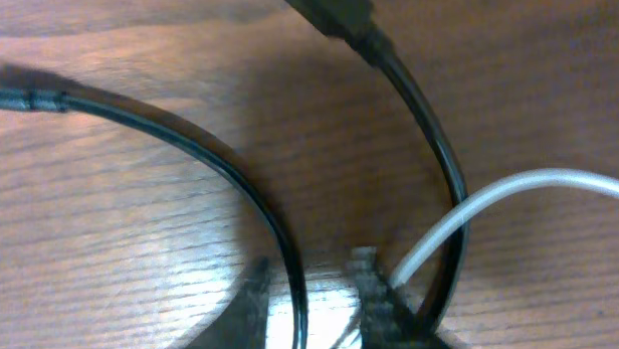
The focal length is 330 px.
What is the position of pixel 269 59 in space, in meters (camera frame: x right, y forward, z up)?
(-0.011, 0.093, 0.033)

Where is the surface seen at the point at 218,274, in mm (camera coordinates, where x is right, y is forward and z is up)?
(-29, 104, -32)

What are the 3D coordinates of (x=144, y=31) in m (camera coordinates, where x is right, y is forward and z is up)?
(-0.048, 0.094, 0.041)

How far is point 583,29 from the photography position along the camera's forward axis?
8.6 cm

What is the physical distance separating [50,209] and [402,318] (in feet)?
0.364

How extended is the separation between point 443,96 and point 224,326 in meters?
0.079

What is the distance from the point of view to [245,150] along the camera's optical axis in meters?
0.097

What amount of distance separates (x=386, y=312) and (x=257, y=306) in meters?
0.033

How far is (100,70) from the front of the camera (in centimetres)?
9.6

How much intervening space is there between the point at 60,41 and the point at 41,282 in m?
0.078

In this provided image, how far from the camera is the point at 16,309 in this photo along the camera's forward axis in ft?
0.365

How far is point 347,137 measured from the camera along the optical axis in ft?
0.310

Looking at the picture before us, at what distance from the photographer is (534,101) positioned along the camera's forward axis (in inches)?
3.52

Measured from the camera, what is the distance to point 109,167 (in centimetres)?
10.1

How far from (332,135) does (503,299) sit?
0.238ft

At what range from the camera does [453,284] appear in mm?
98

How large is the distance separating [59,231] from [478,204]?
132 millimetres

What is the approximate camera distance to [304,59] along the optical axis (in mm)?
92
